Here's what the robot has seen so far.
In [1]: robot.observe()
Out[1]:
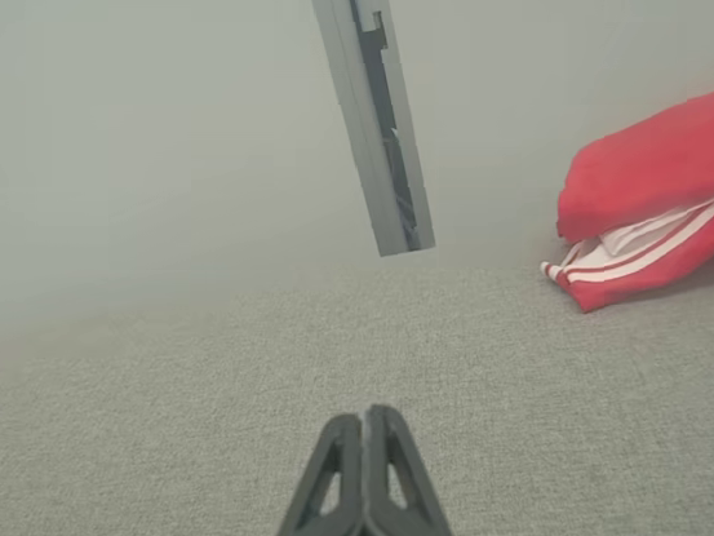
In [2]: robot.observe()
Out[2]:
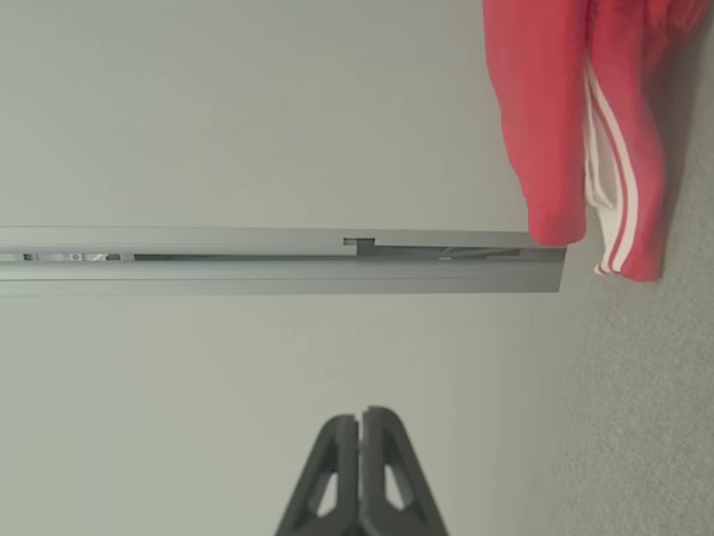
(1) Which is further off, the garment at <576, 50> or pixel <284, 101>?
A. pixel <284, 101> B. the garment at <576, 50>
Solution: A
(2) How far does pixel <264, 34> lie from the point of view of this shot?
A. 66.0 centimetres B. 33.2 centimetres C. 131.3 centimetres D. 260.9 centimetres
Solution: A
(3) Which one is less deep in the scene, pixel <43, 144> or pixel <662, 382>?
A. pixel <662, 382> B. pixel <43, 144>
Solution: A
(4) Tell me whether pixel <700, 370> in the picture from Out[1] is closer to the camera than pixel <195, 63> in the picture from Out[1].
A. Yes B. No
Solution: A
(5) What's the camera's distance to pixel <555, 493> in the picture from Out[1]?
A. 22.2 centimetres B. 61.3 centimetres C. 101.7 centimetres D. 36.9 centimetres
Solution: A
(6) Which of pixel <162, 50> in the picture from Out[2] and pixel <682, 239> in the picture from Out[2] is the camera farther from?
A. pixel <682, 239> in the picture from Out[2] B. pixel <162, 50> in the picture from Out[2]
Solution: B
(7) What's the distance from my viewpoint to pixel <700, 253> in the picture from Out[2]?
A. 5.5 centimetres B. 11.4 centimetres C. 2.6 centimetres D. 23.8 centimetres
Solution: D
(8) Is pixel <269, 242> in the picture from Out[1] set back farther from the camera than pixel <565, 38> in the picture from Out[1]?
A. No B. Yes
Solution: B
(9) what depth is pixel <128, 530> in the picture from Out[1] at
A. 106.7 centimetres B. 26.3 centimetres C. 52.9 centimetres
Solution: B
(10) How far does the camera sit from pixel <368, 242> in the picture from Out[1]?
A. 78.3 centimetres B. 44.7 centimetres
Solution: A
